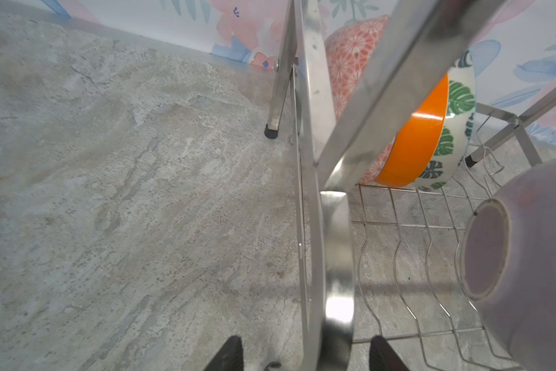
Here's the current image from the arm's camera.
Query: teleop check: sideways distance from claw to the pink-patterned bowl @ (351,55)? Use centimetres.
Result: right: 2.9
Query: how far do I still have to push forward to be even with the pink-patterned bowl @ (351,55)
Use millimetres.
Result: 117
